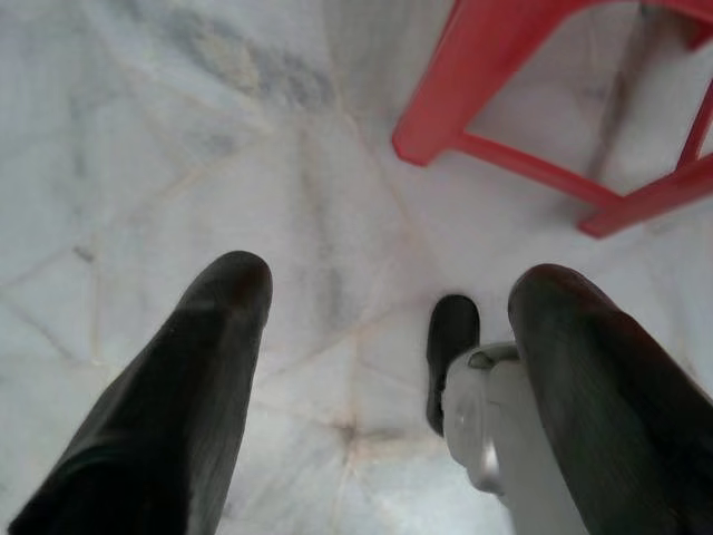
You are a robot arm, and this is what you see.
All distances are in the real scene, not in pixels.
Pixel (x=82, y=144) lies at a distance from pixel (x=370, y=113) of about 16 inches.
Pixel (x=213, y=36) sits 25 inches from the camera.
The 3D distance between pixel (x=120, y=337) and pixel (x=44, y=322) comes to 5 inches.
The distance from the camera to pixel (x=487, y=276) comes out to 25 inches.
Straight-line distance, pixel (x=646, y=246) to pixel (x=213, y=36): 27 inches.
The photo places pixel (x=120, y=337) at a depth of 25 inches.
